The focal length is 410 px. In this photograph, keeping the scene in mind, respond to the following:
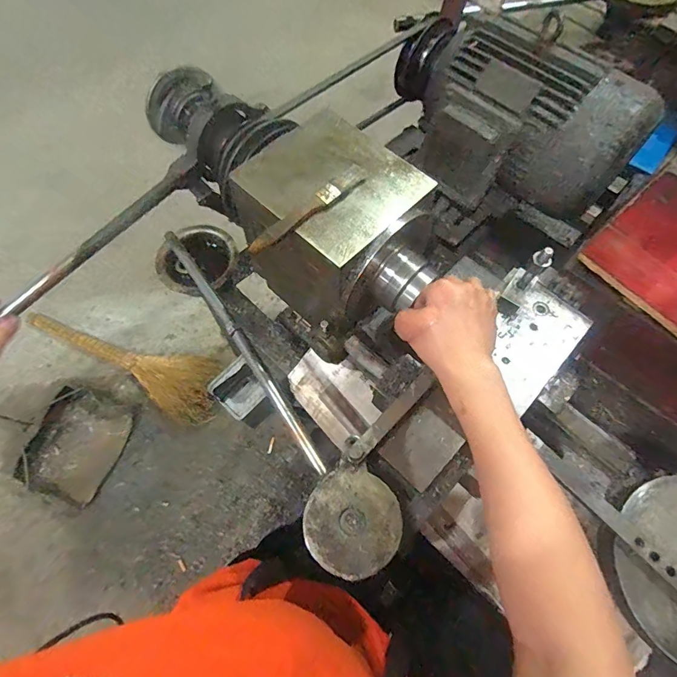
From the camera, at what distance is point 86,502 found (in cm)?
125.8

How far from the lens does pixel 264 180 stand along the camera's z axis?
17.61 inches

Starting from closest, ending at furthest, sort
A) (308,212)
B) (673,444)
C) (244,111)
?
1. (308,212)
2. (244,111)
3. (673,444)

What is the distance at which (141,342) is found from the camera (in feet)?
4.891

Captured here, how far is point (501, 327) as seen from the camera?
486 mm

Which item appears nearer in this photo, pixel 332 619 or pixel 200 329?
pixel 332 619

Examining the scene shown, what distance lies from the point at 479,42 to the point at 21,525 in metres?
1.644

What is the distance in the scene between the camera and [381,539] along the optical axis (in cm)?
41.1

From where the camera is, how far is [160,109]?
1.880ft

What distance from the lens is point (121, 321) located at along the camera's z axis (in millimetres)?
1537

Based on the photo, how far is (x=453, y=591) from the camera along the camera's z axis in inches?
22.11

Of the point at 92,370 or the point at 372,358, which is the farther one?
the point at 92,370

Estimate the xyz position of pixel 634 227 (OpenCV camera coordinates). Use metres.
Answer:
(0.346, -0.129, 0.479)

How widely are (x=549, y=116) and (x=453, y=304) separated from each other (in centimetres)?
36.6

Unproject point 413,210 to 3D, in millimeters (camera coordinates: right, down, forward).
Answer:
(78, -134, 430)

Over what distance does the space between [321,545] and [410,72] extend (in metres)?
0.709

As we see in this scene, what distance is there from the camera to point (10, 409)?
4.448ft

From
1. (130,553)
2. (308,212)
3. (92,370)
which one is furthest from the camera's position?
(92,370)

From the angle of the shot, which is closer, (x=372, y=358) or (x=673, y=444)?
(x=372, y=358)

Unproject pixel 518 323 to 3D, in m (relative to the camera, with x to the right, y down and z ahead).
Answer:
(0.215, -0.018, 0.490)

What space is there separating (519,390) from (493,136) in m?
0.341

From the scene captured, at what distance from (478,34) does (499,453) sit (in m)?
0.592

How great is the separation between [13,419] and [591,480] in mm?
1550
